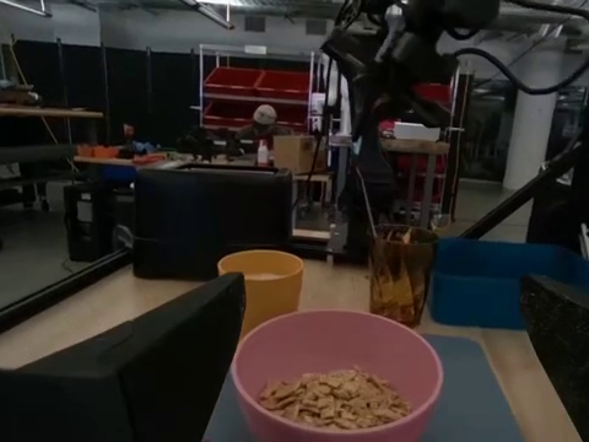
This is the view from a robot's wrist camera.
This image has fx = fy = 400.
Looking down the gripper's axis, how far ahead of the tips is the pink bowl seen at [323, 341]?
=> Roughly 200 mm
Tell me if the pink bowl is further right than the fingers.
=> No
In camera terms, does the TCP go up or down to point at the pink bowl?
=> Down
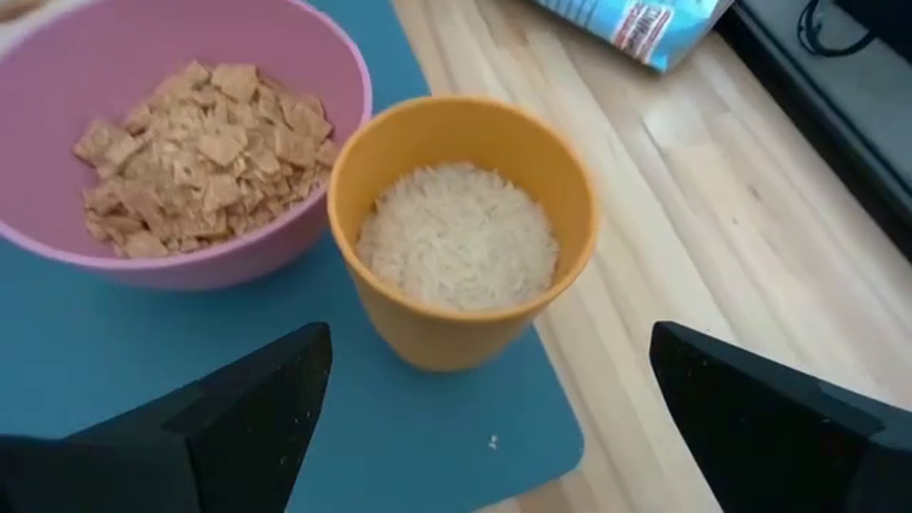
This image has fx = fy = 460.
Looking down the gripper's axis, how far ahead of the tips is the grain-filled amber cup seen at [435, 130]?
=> Roughly 70 mm
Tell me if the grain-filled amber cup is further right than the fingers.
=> No
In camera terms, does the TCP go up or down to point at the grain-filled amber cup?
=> Up
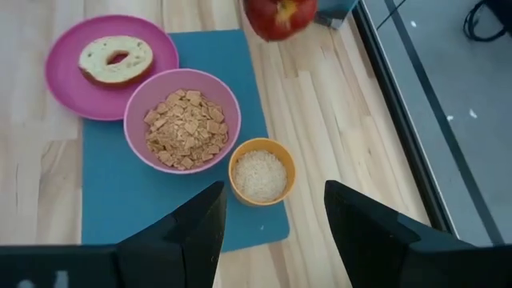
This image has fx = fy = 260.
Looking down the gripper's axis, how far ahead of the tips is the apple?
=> Roughly 185 mm
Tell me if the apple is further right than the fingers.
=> Yes
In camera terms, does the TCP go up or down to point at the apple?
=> Up
